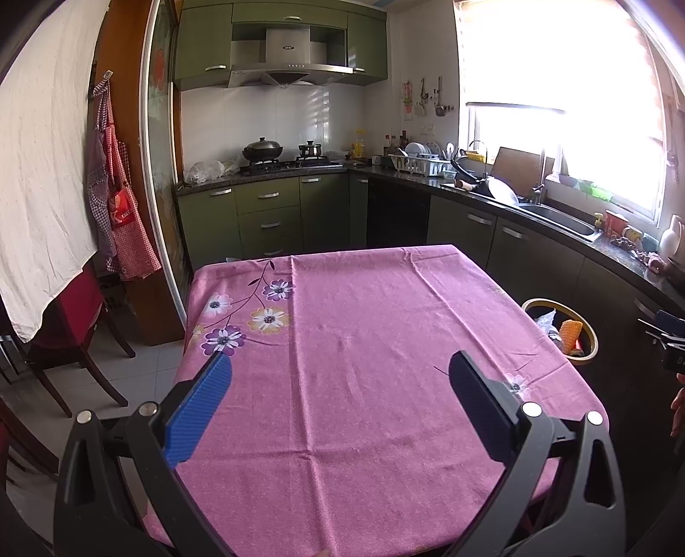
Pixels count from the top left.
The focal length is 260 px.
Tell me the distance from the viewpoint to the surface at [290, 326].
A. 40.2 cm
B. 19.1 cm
A.
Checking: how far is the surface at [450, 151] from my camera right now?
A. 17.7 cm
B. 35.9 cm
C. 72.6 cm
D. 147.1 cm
D.
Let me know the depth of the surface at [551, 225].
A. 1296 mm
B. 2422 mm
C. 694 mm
C.
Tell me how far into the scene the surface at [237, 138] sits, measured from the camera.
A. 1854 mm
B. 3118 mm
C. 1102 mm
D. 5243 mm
A.
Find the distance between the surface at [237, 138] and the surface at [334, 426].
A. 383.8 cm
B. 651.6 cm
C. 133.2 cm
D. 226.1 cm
D.
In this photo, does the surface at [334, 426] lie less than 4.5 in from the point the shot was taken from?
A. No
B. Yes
A.
